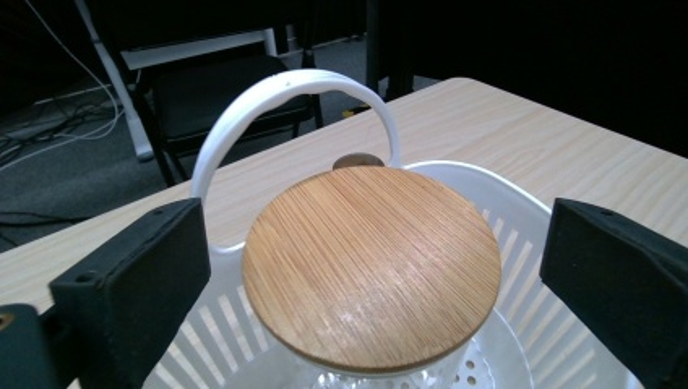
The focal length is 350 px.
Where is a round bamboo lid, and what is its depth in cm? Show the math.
Pixel: (374, 263)
Edges: (244, 270), (500, 270)
Apparent size = 500 - 244 = 256 px
Physical size ≈ 6.2 cm
Distance from the camera = focal length × physical size / apparent size = 350 × 6.2 / 256 = 8.5 cm
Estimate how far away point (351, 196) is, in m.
0.107
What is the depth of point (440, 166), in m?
0.163
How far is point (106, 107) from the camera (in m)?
1.794
